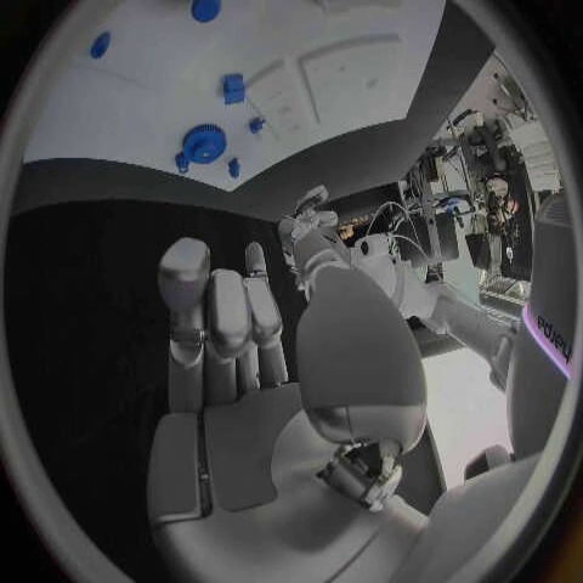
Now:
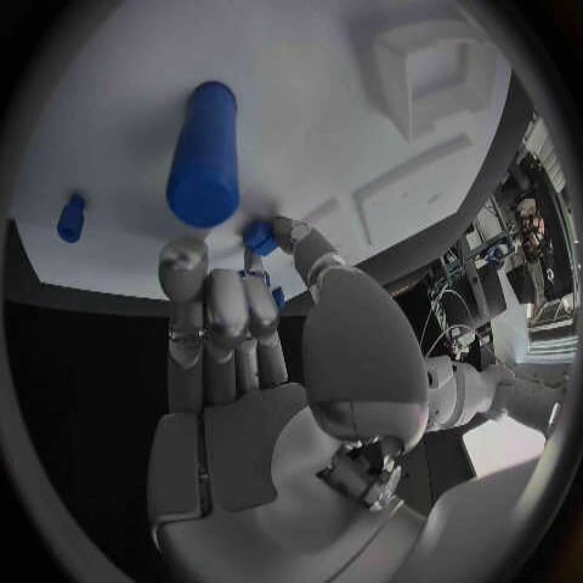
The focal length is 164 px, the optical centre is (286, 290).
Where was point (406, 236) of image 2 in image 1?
[354, 125]
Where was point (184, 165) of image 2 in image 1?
moved
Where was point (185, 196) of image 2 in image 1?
moved
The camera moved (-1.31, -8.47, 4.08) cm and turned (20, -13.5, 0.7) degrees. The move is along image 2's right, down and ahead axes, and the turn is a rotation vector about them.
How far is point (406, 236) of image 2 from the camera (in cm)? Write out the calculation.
Same point in image 1: (354, 125)
Lens distortion: too large to triangulate
Estimated depth ≈ 21.0 cm
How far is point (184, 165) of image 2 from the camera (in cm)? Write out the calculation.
Same point in image 1: it moved, so can't triangulate
Estimated depth ≈ 2.5 cm
